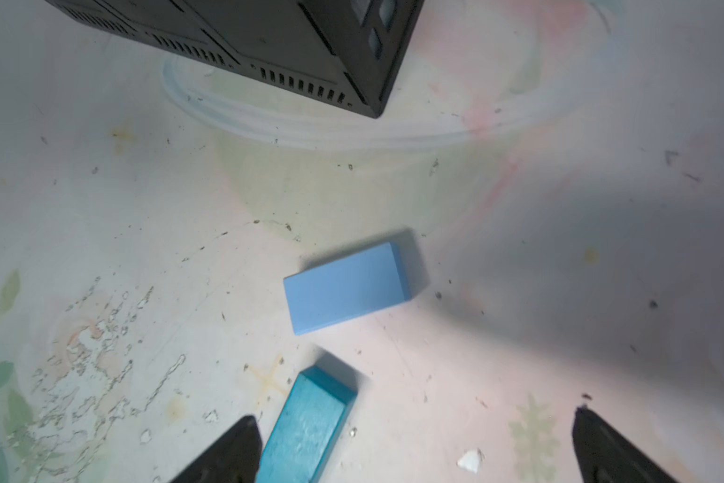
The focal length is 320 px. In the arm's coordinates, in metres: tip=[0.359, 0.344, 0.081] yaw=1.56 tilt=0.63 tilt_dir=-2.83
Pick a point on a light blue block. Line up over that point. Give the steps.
Light blue block: at (358, 284)
Spot straight below the gripper: (443, 368)
Gap right in the image ≈ -0.040 m
Gap up in the image ≈ 0.038 m
Image right, in the arm's axes = (cos(yaw), sin(yaw)) = (cos(1.56), sin(1.56)) = (0.011, 1.000)
Image up, in the arm's axes = (-sin(yaw), cos(yaw)) = (-1.000, 0.011)
Move = gap right × image right + gap up × image up = -0.040 × (0.011, 1.000) + 0.038 × (-1.000, 0.011) = (-0.038, -0.040) m
Goal = tip + move = (0.359, 0.344) + (-0.038, -0.040) = (0.321, 0.304) m
Distance to move = √((-0.038)² + (-0.040)²) = 0.055 m
Lined up before moving (within 0.02 m)? 0.055 ≥ 0.02, so no
